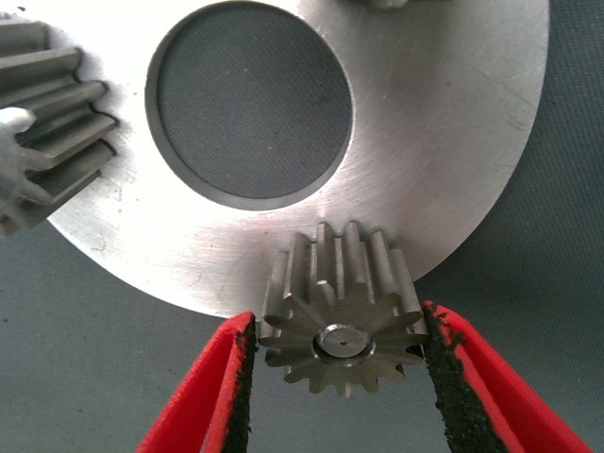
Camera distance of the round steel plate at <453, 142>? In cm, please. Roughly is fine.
Roughly 9 cm.
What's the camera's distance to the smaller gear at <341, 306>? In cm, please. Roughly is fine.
Roughly 8 cm.
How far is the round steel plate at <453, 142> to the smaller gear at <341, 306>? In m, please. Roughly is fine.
Roughly 0.05 m.
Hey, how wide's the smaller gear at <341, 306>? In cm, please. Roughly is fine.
Roughly 4 cm.
